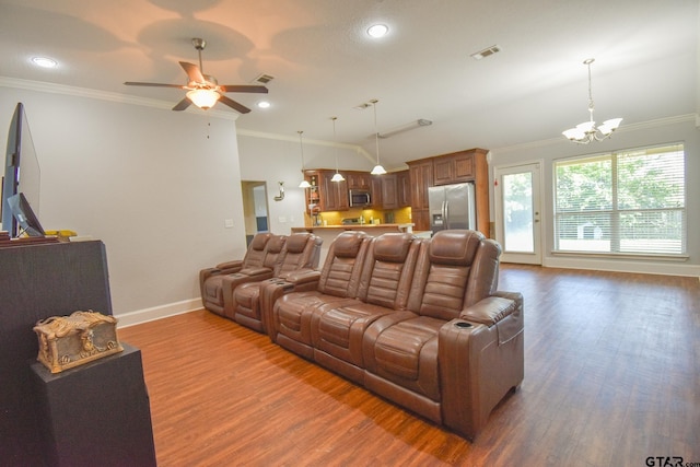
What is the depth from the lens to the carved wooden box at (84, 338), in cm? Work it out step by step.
Edges: (37, 357), (119, 339)
Physical size across the view: about 27.5 cm
Size in the image = sqrt((119 - 37)^2 + (357 - 339)^2) = 84 px
Focal length: about 310 px
Depth = focal length * physical size / size in the image = 310 * 27.5 / 84 = 101.5 cm
